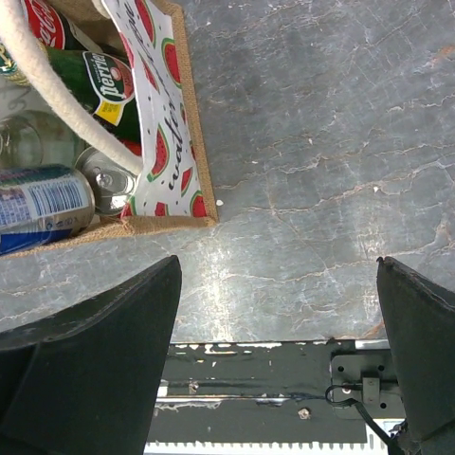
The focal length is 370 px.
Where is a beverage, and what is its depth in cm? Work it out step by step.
Pixel: (30, 206)
Opposite edges: (29, 168), (38, 244)
Size in the image = √((38 − 29)² + (244 − 168)²) = 77 px
Actual size ≈ 5.1 cm
Depth = focal length × actual size / size in the image = 370 × 5.1 / 77 = 24.5 cm
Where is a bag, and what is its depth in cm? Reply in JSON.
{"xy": [8, 16], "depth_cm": 12.4}
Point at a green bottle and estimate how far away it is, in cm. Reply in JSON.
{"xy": [98, 80], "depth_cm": 24.7}
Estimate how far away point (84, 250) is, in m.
0.41
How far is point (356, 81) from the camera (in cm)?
35.3
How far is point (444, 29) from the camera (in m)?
0.34
